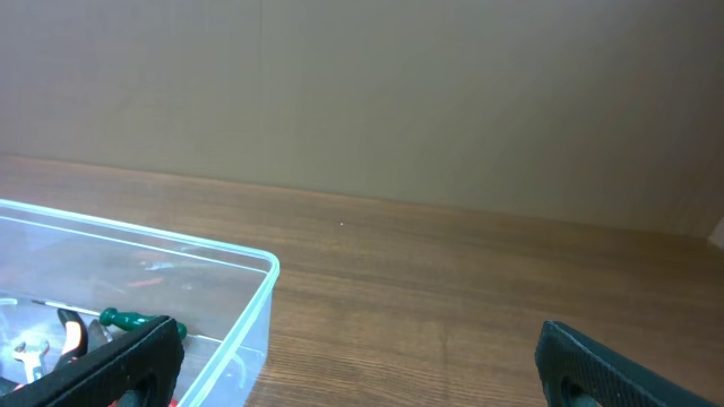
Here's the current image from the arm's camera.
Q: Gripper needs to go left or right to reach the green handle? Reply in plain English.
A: To line up with the green handle, the gripper must shift left.
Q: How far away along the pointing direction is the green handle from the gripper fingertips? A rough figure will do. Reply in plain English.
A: Only counting the approach direction, the green handle is forward of the fingertip plane by 17 cm.
